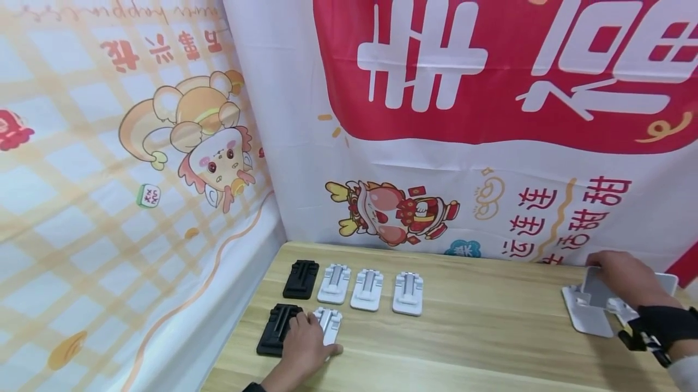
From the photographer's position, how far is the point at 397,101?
0.499 m

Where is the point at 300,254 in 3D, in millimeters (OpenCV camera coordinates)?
(-156, 191, 761)

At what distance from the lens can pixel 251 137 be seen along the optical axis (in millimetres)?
659

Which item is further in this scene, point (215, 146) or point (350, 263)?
point (350, 263)

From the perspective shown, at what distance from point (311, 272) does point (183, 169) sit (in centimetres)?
40.3

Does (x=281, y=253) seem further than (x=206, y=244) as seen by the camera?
Yes

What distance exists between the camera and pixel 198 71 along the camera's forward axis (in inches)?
18.64

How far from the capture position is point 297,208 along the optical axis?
2.474 ft

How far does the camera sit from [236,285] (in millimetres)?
657

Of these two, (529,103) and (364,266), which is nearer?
(529,103)

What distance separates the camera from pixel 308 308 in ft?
2.040

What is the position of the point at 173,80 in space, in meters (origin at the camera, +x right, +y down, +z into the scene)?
(-0.294, -0.208, 0.427)

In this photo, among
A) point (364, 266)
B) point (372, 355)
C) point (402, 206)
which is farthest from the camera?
point (364, 266)

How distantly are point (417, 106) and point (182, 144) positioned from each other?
435 millimetres

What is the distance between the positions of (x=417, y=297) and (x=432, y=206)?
0.788ft

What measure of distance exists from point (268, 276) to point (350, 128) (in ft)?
1.556

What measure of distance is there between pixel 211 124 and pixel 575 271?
3.062ft

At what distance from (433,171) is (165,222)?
0.516m

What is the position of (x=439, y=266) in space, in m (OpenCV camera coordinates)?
(0.229, 0.211, 0.705)

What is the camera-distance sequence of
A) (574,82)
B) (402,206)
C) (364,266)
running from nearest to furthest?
(574,82) → (402,206) → (364,266)

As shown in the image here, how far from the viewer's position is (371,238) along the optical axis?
2.597ft

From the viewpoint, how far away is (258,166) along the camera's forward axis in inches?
28.12

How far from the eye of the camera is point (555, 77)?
1.487 ft
